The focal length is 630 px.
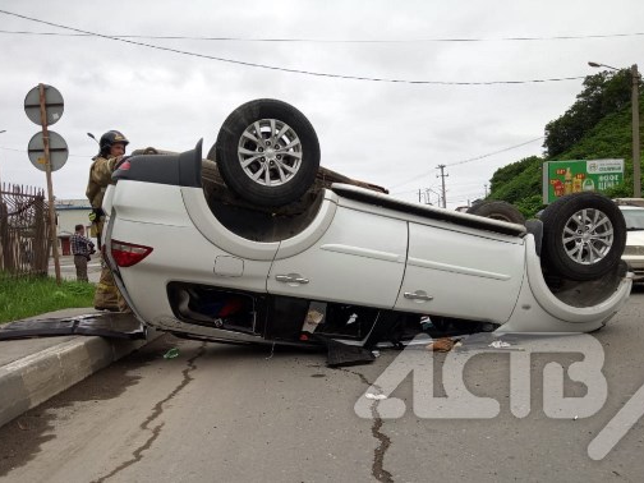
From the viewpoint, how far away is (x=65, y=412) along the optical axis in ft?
13.3

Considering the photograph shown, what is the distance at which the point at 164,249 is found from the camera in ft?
15.0

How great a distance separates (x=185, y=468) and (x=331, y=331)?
2.41m

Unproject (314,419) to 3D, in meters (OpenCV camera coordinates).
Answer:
(-0.04, 1.03, 3.61)

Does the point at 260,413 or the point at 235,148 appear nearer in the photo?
the point at 260,413

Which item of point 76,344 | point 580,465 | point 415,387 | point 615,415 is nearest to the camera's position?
point 580,465

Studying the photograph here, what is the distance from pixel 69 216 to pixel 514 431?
76.0 metres

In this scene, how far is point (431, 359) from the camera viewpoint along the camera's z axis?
5.03m

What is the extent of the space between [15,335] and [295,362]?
252cm

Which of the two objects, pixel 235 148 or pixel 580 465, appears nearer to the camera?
pixel 580 465

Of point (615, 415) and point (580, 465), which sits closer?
point (580, 465)

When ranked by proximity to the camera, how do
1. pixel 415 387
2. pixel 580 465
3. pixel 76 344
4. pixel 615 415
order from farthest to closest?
pixel 76 344 → pixel 415 387 → pixel 615 415 → pixel 580 465

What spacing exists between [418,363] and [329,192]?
1.51m

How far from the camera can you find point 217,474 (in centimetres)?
285

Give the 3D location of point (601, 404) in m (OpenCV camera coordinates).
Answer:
(1.64, 0.96, 3.64)

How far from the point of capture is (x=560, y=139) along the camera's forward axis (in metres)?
60.4

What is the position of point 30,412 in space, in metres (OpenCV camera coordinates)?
(-1.87, 1.09, 4.07)

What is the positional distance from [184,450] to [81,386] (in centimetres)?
194

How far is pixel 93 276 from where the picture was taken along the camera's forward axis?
61.0ft

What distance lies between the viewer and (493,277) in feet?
17.2

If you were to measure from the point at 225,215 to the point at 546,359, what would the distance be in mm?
2694

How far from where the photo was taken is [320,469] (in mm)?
2874

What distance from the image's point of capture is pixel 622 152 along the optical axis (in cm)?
4492
